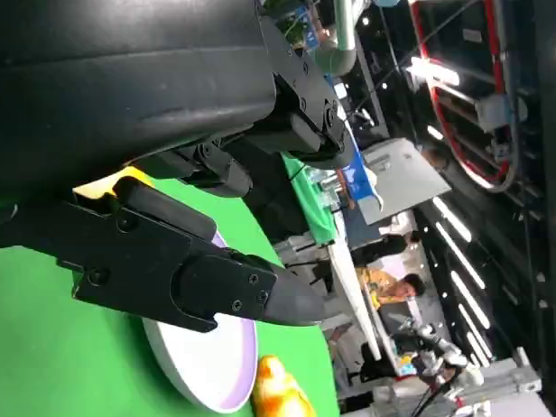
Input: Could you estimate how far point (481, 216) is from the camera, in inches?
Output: 214.9 inches
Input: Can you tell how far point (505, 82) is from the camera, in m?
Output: 3.830 meters
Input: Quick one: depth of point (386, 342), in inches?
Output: 105.7 inches
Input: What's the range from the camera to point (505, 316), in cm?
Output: 528.7 centimeters
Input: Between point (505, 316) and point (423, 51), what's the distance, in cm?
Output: 429.1 centimeters
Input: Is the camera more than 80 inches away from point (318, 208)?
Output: no
